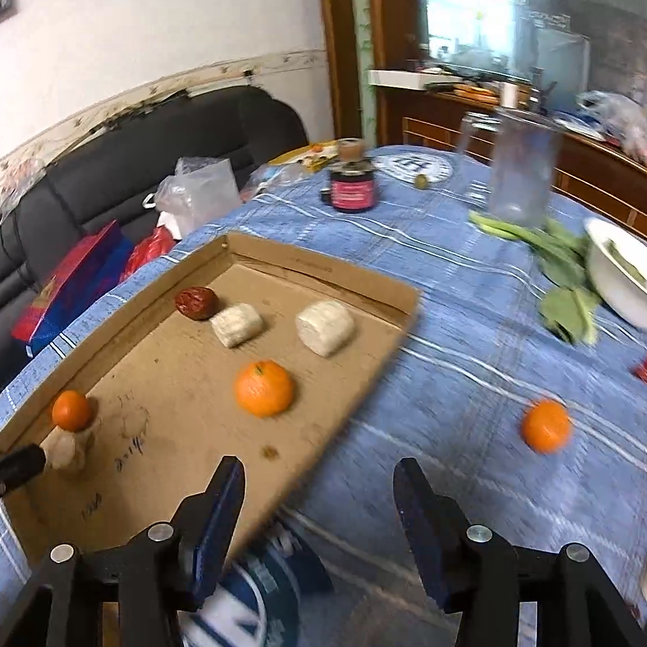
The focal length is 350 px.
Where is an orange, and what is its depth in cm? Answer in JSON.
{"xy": [263, 387], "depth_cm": 20.5}
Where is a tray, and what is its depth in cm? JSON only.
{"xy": [158, 374], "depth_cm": 25.3}
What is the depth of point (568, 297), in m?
0.266
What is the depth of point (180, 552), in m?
0.069
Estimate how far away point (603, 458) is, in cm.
17.5
